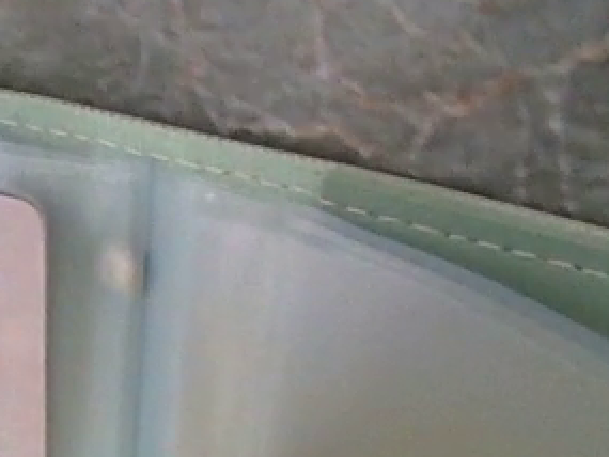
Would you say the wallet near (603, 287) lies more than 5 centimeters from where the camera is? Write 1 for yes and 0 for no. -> 1
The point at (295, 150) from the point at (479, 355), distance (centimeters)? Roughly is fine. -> 3 centimeters
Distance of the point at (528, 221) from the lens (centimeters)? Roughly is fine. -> 7 centimeters
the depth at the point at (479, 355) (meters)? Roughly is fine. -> 0.08 meters
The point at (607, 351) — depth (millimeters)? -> 76 millimeters
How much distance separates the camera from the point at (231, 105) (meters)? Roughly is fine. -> 0.08 meters
